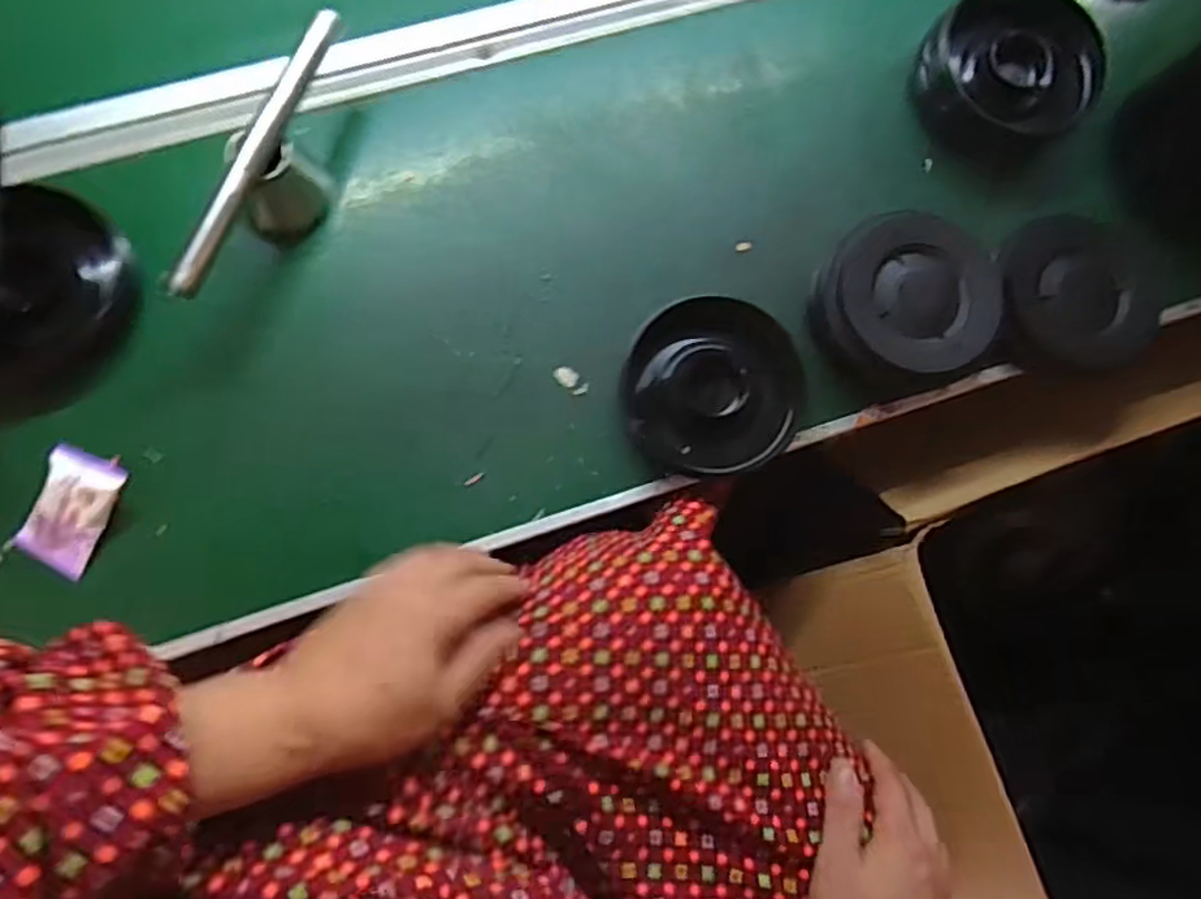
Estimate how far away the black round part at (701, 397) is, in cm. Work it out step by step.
Opposite edges: (620, 386), (805, 386)
Physical span ~ 12.7 cm
Span in pixels = 805 - 620 = 185 px
Focal length ~ 770 px
Distance from the camera = focal length * physical span / span in pixels = 770 * 12.7 / 185 = 52.9 cm
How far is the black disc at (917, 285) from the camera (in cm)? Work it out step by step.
Opposite edges: (810, 303), (1003, 303)
Physical span ~ 13.4 cm
Span in pixels = 1003 - 810 = 193 px
Distance from the camera = focal length * physical span / span in pixels = 770 * 13.4 / 193 = 53.5 cm
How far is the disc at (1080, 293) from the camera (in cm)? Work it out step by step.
Opposite edges: (1004, 293), (1159, 293)
Physical span ~ 11.2 cm
Span in pixels = 1159 - 1004 = 155 px
Distance from the camera = focal length * physical span / span in pixels = 770 * 11.2 / 155 = 55.6 cm
